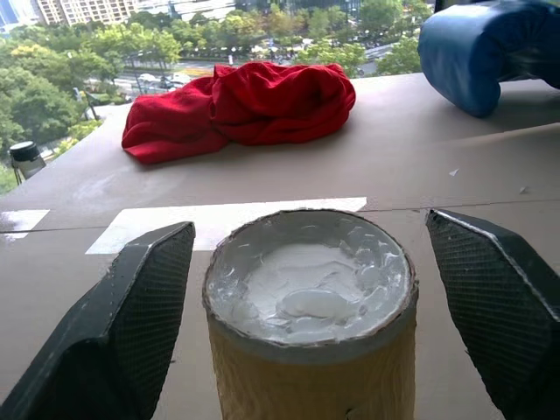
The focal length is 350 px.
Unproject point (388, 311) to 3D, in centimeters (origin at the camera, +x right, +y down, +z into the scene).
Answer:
(2.2, 2.0, 7.0)

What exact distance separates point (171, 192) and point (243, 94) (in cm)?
13.0

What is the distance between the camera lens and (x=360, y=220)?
0.094 m

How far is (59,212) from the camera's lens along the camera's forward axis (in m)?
0.326

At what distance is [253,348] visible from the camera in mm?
72

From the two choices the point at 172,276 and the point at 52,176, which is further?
the point at 52,176

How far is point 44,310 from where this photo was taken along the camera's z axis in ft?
0.686

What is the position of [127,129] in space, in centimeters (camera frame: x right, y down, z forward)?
(-19.0, -10.4, 42.5)

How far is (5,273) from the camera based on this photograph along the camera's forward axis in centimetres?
24.7

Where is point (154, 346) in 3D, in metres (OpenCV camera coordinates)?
(-0.025, 0.027, 0.069)

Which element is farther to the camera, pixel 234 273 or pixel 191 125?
pixel 191 125

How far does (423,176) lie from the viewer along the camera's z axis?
1.005 ft

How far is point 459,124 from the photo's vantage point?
387 millimetres

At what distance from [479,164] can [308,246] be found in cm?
28.4

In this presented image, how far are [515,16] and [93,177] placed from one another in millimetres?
457

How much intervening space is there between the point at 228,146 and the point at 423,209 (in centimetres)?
24.6

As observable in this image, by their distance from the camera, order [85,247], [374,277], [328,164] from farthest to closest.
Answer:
1. [328,164]
2. [85,247]
3. [374,277]

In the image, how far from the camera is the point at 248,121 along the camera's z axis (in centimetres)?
37.7

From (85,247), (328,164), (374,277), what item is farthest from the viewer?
(328,164)

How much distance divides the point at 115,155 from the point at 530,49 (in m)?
0.476

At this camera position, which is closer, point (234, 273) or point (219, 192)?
point (234, 273)

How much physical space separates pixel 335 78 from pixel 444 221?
31.6cm

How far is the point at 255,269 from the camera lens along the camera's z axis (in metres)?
0.086
